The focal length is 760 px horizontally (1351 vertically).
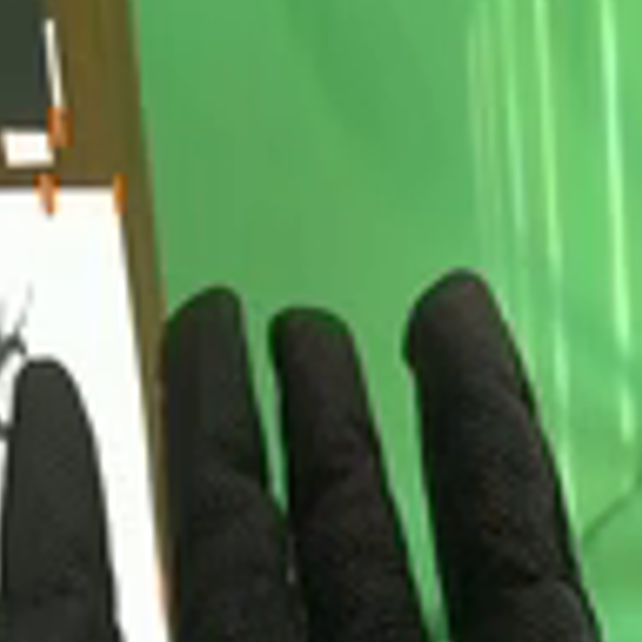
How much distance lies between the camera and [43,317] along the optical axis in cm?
36.7

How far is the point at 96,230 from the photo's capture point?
43.7cm

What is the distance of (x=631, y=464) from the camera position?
135.4cm

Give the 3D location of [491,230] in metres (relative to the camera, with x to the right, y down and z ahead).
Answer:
(0.298, -0.087, 1.312)

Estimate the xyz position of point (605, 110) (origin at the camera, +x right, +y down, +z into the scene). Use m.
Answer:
(0.492, -0.204, 1.297)

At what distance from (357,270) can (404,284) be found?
83 millimetres

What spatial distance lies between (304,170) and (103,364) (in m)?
0.889

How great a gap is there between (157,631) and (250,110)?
2.880 ft

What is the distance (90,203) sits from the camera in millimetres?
430

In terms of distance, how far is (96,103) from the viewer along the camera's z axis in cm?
45.5

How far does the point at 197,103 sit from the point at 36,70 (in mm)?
916

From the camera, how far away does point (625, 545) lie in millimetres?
1366

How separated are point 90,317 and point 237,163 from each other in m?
0.895

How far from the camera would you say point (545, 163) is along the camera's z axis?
1.304 metres

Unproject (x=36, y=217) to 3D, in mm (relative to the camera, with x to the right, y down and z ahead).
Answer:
(-134, -27, 369)

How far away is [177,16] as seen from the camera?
127.1 cm

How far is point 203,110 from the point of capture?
1289 mm
